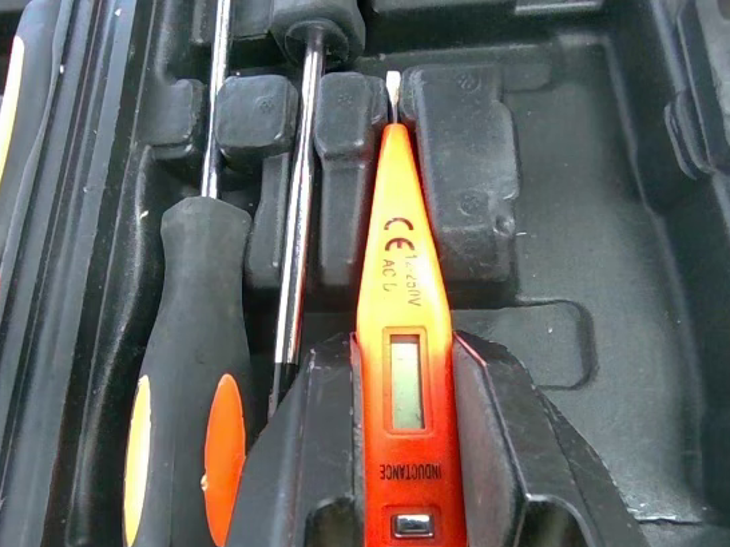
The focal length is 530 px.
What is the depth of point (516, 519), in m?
0.061
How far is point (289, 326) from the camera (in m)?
0.106
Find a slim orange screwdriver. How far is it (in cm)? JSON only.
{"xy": [415, 544], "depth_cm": 8.1}
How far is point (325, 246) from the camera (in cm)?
10.9
